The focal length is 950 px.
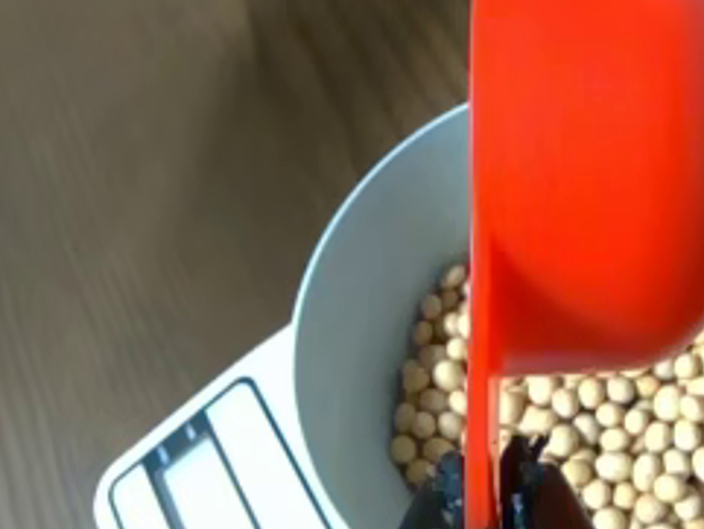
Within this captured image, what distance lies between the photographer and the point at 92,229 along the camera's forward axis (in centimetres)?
36.1

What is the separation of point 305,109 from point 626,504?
20.2 cm

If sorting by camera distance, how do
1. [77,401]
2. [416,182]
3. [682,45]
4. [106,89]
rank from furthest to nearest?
[106,89] > [77,401] > [416,182] > [682,45]

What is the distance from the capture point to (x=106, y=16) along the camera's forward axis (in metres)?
0.41

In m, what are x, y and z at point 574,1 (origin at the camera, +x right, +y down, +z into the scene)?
(0.024, -0.028, 0.097)

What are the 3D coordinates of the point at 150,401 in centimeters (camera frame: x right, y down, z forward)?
(-6.3, 4.3, 31.6)

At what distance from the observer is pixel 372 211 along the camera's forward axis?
21.9cm

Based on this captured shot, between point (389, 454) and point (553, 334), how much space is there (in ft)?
0.40

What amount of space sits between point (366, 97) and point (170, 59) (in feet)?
0.30

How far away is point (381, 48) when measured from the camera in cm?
35.1

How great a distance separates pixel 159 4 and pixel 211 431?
0.21 meters

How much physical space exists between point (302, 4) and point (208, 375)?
15.5 centimetres

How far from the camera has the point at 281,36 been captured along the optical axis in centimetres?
37.2

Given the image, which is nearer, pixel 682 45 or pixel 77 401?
pixel 682 45

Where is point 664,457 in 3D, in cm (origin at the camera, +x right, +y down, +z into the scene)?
(6.7, 4.1, 19.7)

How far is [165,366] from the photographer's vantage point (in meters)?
0.32

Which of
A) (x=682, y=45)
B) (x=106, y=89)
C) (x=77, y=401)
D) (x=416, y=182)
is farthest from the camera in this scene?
(x=106, y=89)

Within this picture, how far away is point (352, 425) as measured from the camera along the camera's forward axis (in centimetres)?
20.9

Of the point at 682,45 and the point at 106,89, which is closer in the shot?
the point at 682,45

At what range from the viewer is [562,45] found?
96 millimetres

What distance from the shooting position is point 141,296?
337mm
